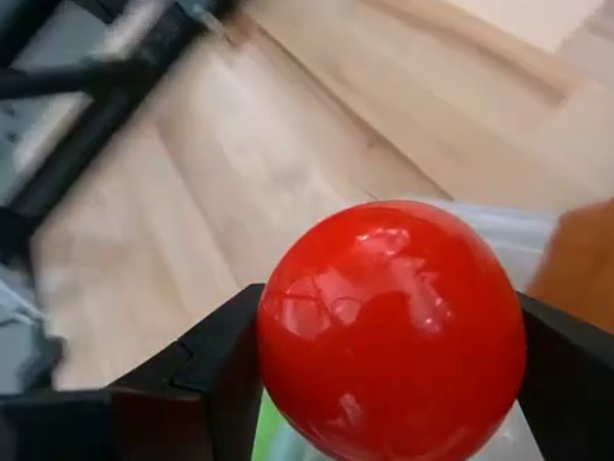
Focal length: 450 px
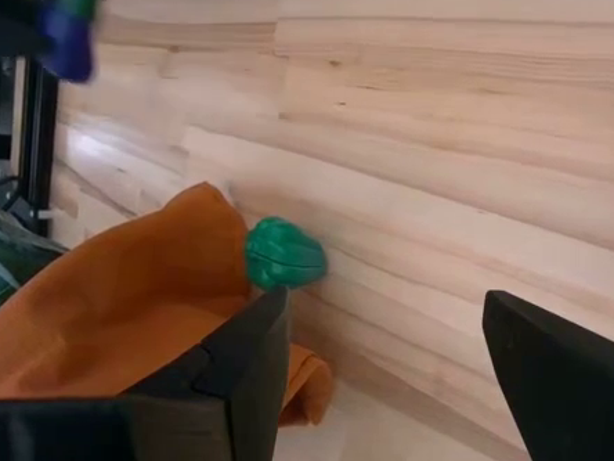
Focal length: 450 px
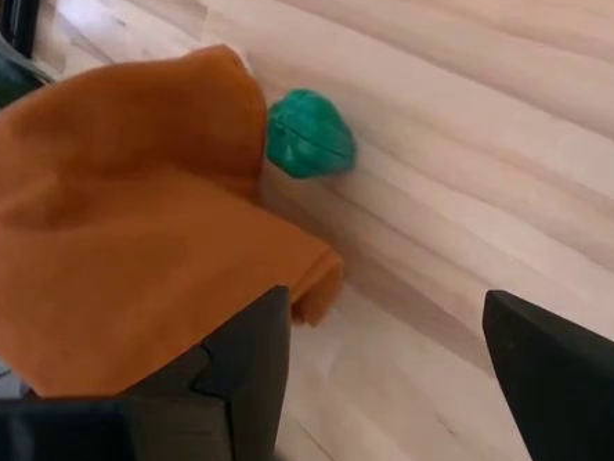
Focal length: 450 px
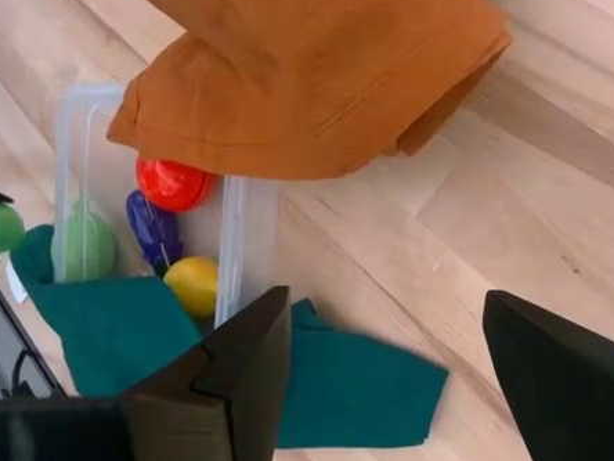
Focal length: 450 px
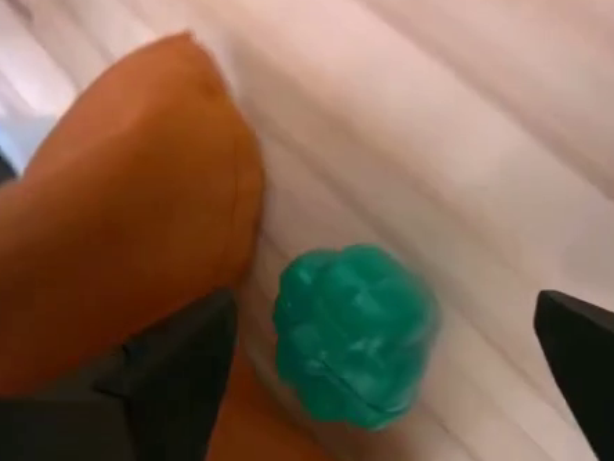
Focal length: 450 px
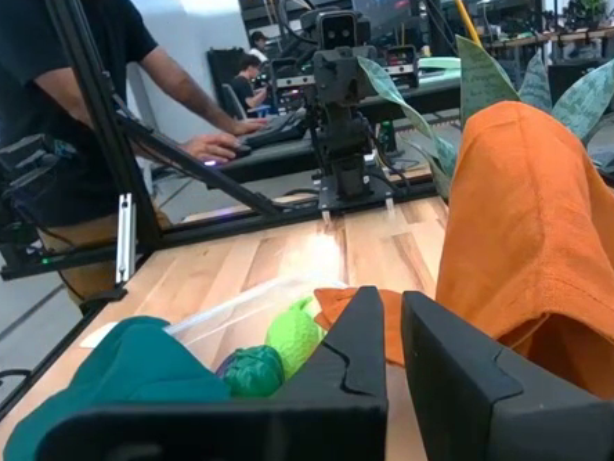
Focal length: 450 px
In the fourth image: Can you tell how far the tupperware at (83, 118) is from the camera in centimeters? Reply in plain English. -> I'd say 33.7 cm.
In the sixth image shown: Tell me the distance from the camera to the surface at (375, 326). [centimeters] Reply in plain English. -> It's about 8.3 cm away.
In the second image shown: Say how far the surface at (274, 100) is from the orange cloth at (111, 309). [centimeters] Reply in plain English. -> Roughly 19.6 cm.
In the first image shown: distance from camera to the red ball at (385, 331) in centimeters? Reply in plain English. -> Somewhere near 7.5 cm.
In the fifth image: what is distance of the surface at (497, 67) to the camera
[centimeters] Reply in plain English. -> The depth is 12.1 cm.
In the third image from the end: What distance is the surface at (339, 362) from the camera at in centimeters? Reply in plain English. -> The surface at (339, 362) sits about 28.8 cm away.
